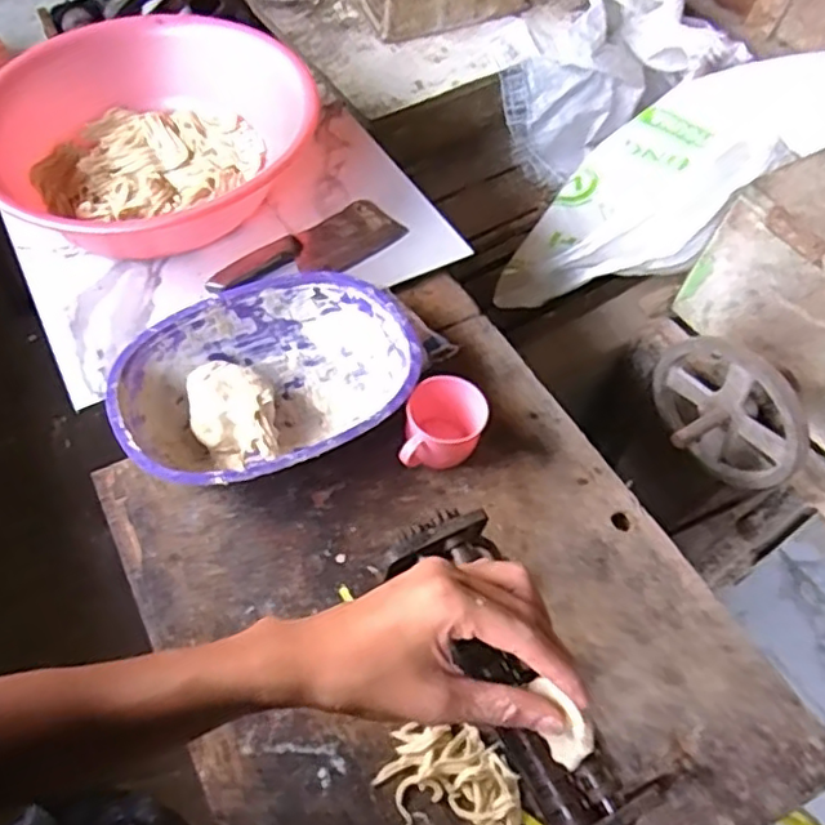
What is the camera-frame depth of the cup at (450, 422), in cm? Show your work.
Edges: (443, 374), (443, 470)
True size across the view: about 9.3 cm
Size in the image = 470 - 374 = 96 px
Focal length: about 760 px
Distance from the camera = focal length * true size / size in the image = 760 * 9.3 / 96 = 73.6 cm
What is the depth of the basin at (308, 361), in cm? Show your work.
Edges: (112, 432), (411, 325)
True size across the view: about 32.4 cm
Size in the image = sqrt((411 - 112)^2 + (432 - 325)^2) = 318 px
Distance from the camera = focal length * true size / size in the image = 760 * 32.4 / 318 = 77.4 cm
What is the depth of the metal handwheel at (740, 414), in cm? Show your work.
Edges: (660, 355), (800, 468)
True size across the view: about 22.0 cm
Size in the image = sqrt((800 - 660)^2 + (468 - 355)^2) = 180 px
Distance from the camera = focal length * true size / size in the image = 760 * 22.0 / 180 = 92.9 cm
